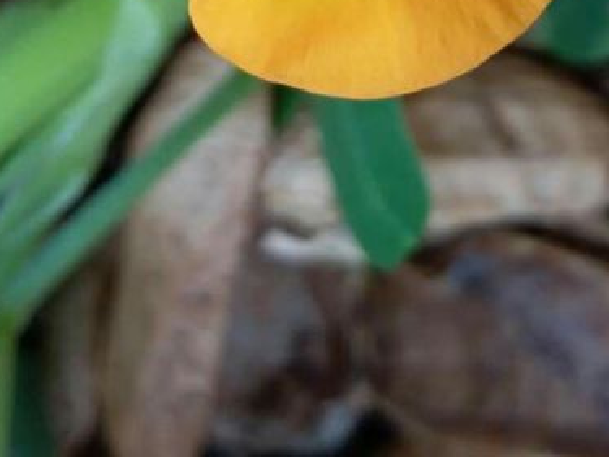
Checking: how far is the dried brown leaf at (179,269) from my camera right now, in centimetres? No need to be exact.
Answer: 8 cm
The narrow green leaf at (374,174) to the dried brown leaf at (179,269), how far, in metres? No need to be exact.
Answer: 0.01 m
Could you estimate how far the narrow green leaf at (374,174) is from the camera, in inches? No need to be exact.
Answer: 3 in
